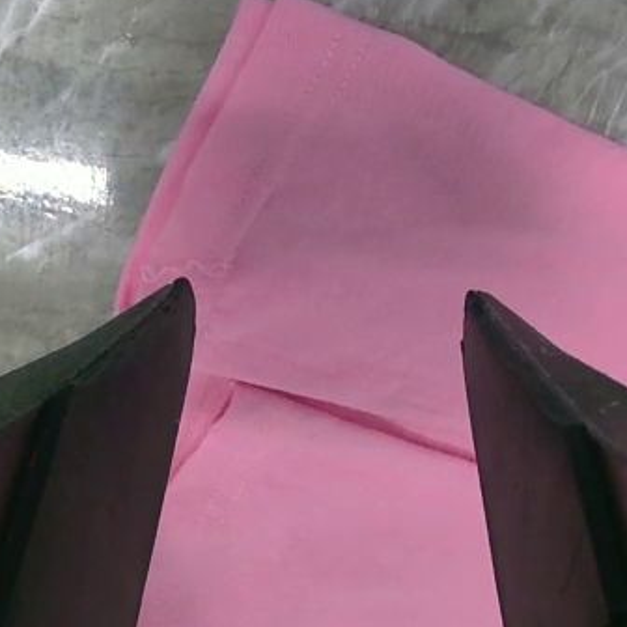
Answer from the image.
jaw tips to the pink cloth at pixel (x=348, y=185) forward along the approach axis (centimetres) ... 4.8
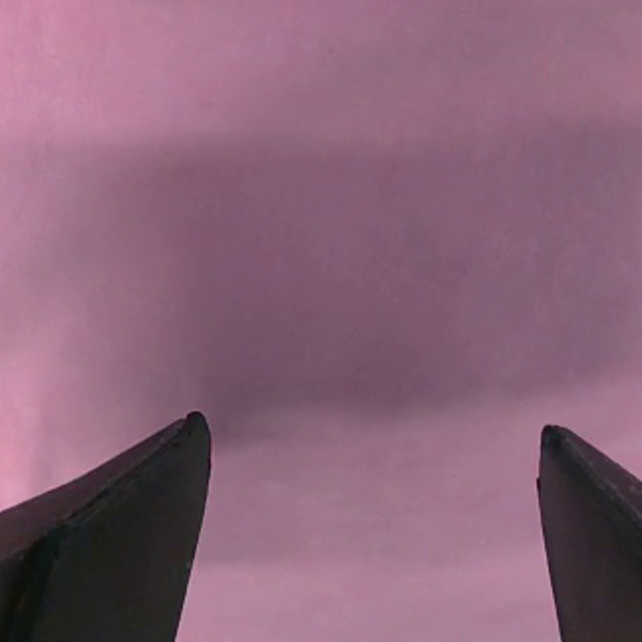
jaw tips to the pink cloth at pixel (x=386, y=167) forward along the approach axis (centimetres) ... 3.2
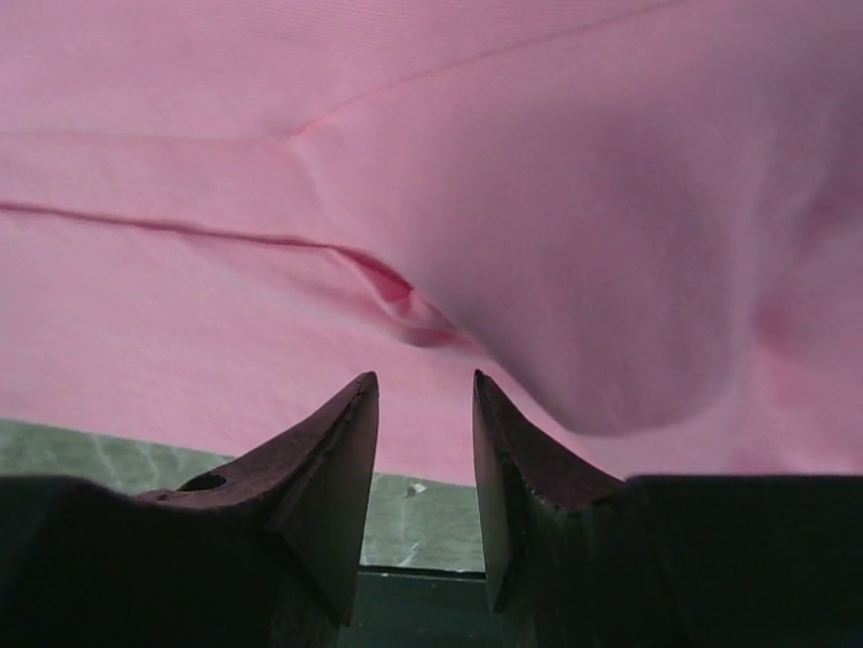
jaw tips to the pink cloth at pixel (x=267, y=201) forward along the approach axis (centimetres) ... 4.2
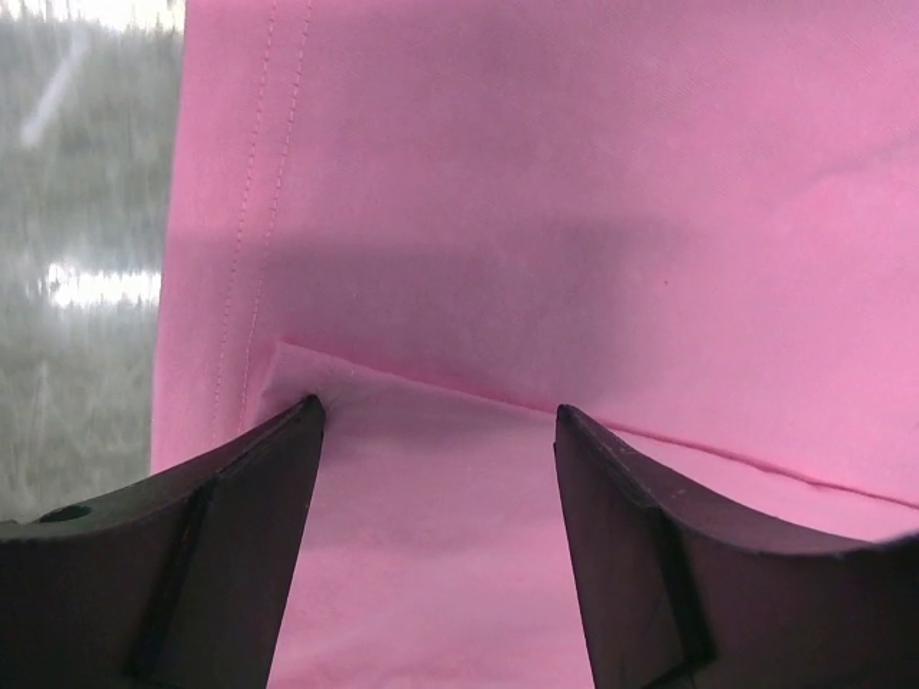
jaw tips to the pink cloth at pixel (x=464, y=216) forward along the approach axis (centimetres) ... 3.0
